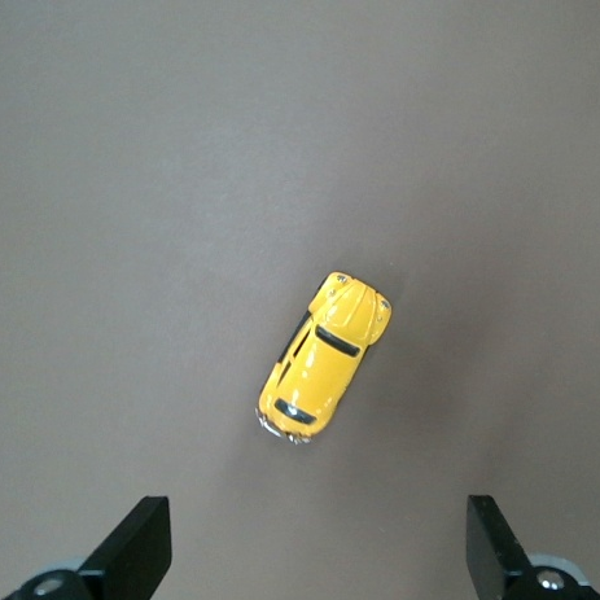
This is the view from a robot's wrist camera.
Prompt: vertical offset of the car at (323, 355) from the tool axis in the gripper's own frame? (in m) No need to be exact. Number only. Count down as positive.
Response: -0.03

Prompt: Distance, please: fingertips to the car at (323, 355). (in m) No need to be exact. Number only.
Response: 0.14

